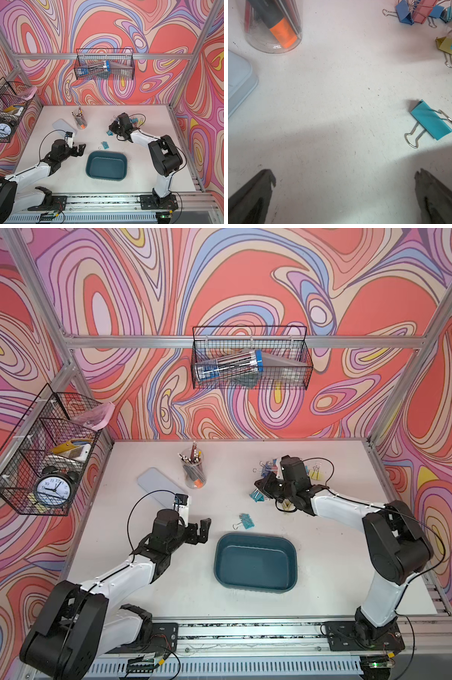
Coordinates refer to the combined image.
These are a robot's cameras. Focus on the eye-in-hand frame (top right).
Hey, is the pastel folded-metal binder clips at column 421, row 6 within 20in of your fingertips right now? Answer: Yes
